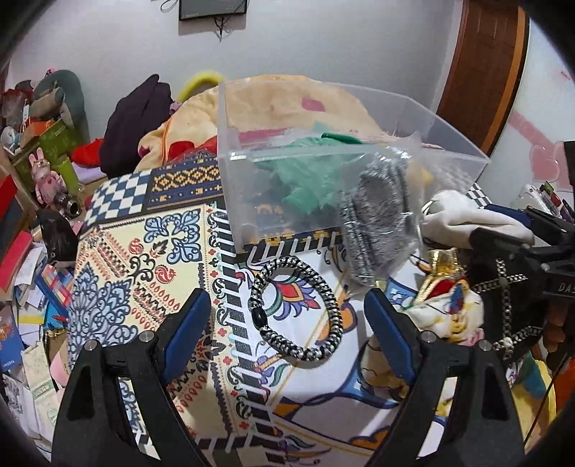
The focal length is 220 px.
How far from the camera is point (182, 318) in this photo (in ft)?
0.27

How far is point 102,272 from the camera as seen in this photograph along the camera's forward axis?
128 mm

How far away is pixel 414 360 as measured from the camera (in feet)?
0.19

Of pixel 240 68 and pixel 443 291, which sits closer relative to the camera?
pixel 443 291

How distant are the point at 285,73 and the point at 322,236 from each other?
1518 mm

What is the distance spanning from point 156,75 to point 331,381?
1.07 m

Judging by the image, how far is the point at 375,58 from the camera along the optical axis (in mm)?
1230

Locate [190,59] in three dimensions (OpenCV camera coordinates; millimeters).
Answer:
(-605, -1071, 957)

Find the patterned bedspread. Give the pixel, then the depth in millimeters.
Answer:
(118, 283), 126 millimeters

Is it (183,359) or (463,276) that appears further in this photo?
(463,276)

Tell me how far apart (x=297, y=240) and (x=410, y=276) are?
9.1 cm

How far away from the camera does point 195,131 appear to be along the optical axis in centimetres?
51.8

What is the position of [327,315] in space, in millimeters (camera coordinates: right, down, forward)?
(24, 51, 127)

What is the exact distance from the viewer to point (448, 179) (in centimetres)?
15.4

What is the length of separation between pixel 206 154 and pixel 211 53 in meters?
1.22

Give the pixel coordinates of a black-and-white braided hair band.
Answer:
[295, 309]

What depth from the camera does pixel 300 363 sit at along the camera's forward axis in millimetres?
108

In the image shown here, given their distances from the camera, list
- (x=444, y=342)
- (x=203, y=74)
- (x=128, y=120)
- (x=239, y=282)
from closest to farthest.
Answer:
(x=444, y=342) < (x=239, y=282) < (x=128, y=120) < (x=203, y=74)

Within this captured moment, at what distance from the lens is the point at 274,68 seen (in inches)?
46.56
